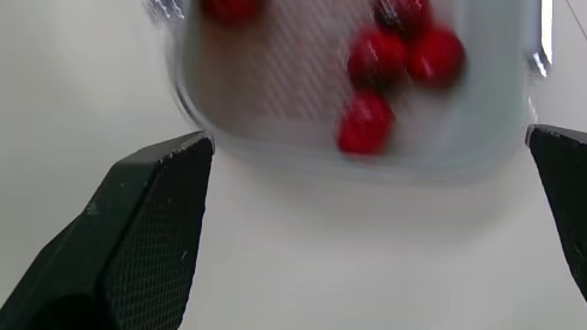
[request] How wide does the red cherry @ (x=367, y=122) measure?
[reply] Approx. 2.4cm
